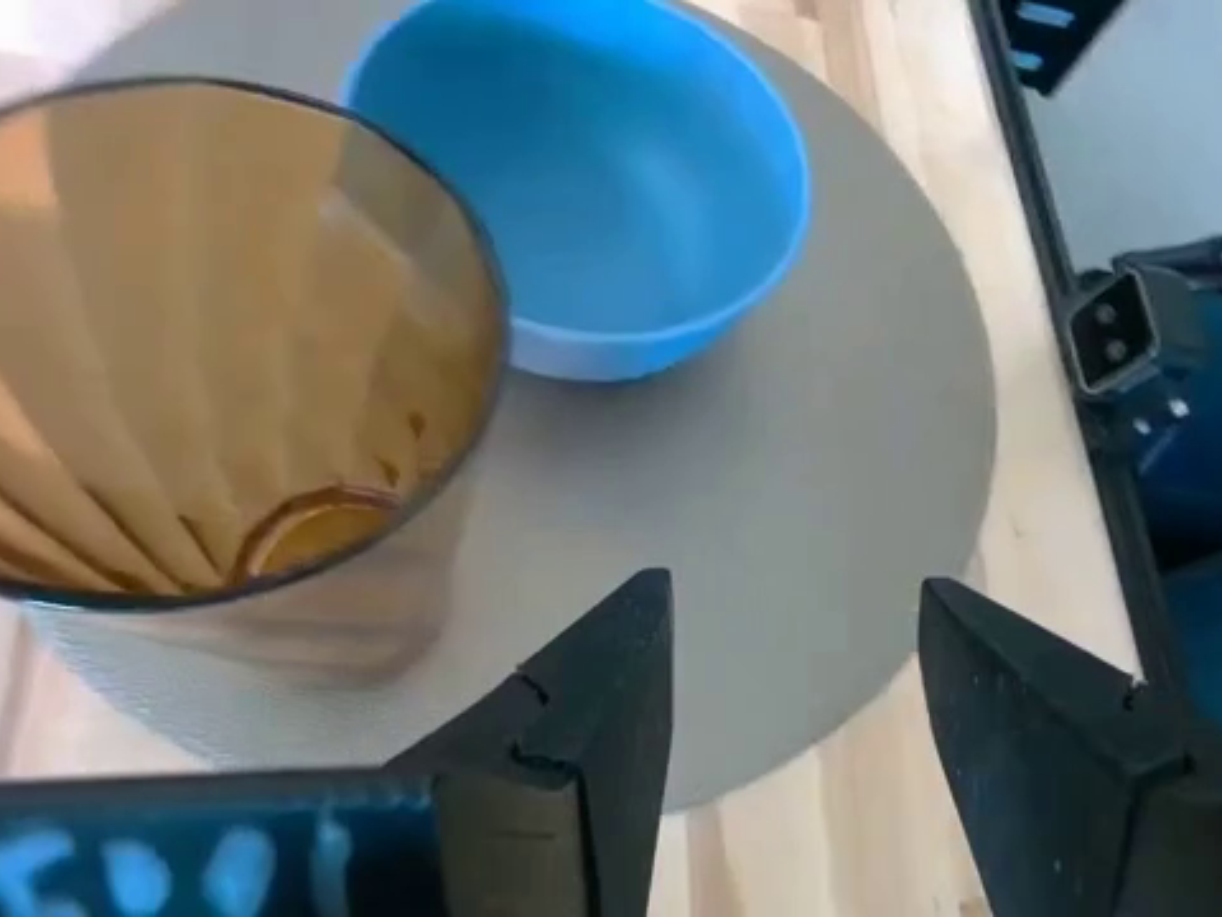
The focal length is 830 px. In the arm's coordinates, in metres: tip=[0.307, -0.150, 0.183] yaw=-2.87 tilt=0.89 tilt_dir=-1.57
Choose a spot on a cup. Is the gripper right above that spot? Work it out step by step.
Cup: at (169, 360)
Where the gripper would land: (593, 786)
Offset right in the image ≈ -0.112 m
Offset up in the image ≈ 0.065 m
Image right, in the arm's axes = (cos(yaw), sin(yaw)) = (cos(-2.87), sin(-2.87)) = (-0.963, -0.268)
Image up, in the arm's axes = (-sin(yaw), cos(yaw)) = (0.268, -0.963)
Move = offset right × image right + offset up × image up = -0.112 × (-0.963, -0.268) + 0.065 × (0.268, -0.963) = (0.125, -0.033) m
Goal = tip + move = (0.307, -0.150) + (0.125, -0.033) = (0.432, -0.183) m
Length of the move = √(0.125² + (-0.033)²) = 0.129 m
Lined up (within 0.02 m)? 0.129 ≥ 0.02, so no
